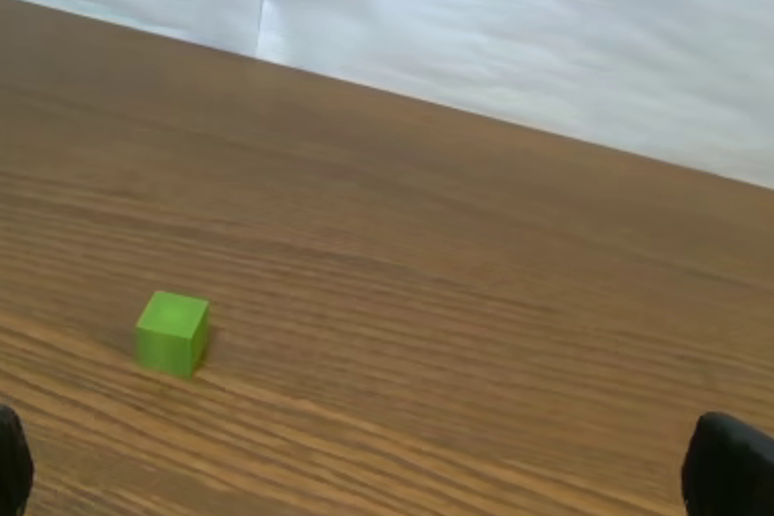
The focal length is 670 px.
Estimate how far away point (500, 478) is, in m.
0.29
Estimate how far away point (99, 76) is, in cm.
55.5
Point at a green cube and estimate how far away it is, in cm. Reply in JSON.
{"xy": [177, 316], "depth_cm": 31.5}
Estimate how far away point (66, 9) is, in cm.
66.6
